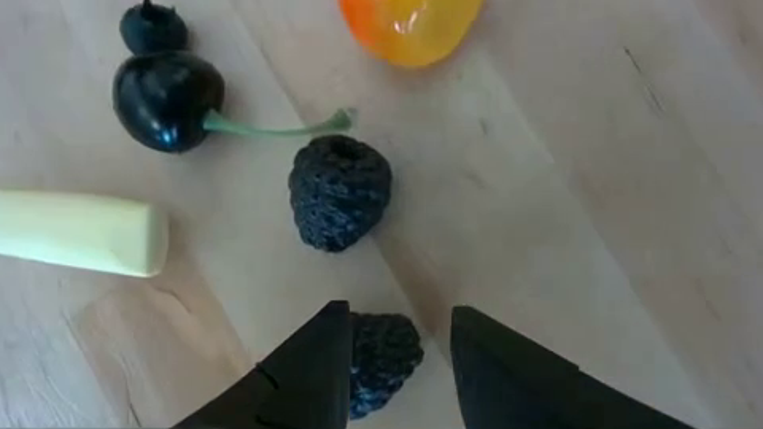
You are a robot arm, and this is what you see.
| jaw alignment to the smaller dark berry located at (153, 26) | left 5.9 cm, up 6.1 cm |
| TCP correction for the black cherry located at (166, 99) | left 5.3 cm, up 4.5 cm |
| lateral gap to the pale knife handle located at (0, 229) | left 10.3 cm |
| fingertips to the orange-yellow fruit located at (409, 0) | right 0.1 cm, up 6.4 cm, forward 1.3 cm |
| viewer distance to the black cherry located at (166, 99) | 11.7 cm |
